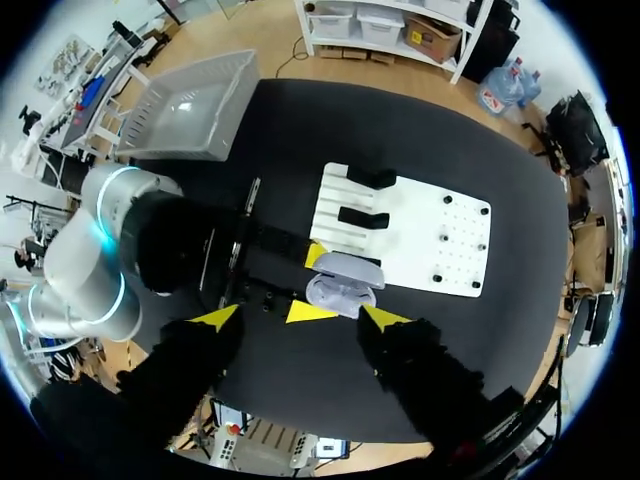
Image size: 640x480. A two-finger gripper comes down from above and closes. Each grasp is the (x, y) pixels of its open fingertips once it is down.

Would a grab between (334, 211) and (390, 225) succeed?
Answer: Yes

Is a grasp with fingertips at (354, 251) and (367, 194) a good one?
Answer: No

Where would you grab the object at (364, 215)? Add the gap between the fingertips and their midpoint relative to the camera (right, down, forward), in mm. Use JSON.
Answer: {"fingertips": [[332, 213], [390, 227]], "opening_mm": 83, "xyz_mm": [74, -17, 284]}

